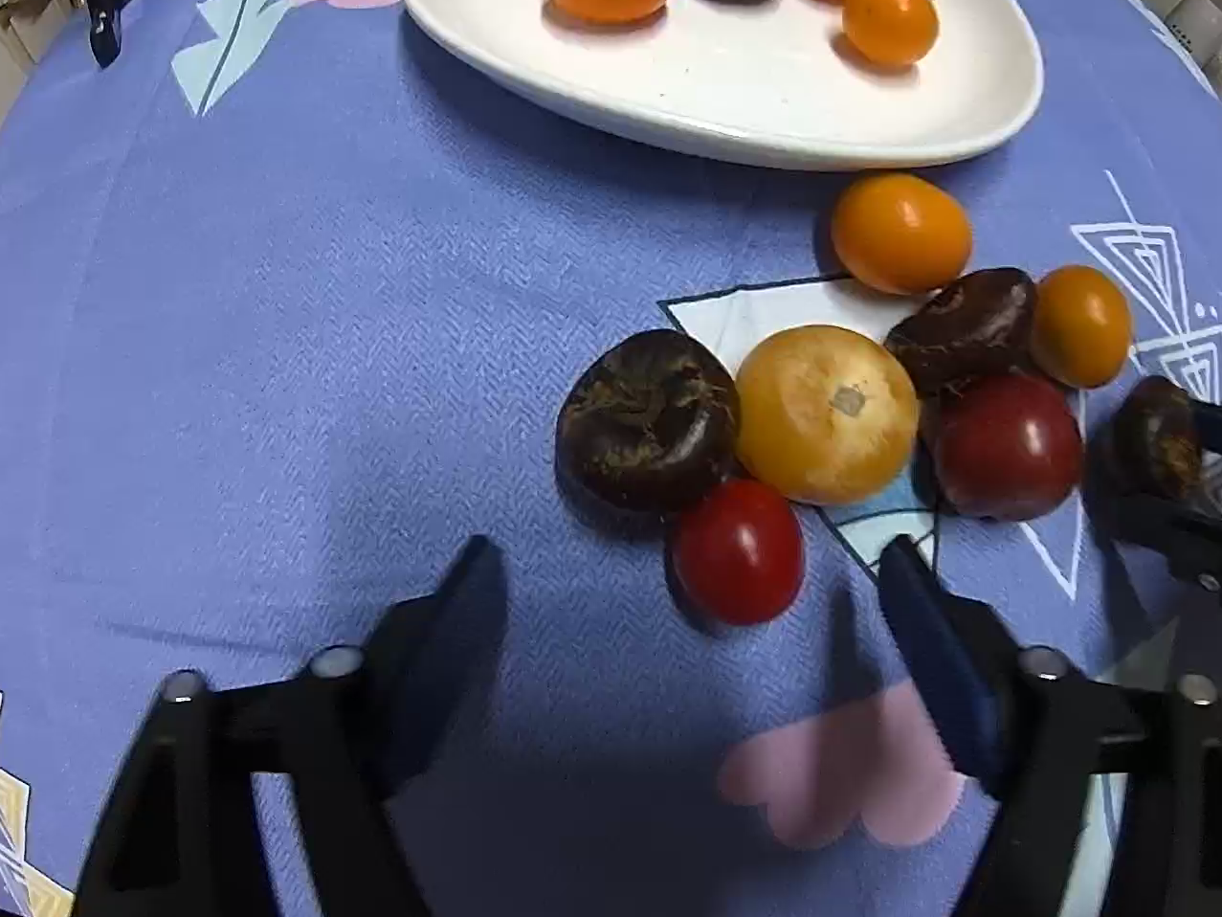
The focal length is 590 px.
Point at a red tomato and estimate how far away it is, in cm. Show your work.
Location: (742, 539)
Edges: (681, 584), (798, 525)
Size in pixels = sqrt((798 - 681)**2 + (584 - 525)**2) = 131 px
True size ~ 2.7 cm
Distance from the camera = focal length * true size / size in pixels = 590 * 2.7 / 131 = 12.2 cm
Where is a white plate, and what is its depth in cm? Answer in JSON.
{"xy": [752, 85], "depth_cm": 17.6}
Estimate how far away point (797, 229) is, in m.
0.17
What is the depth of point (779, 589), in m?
0.11
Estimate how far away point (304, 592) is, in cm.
11.6
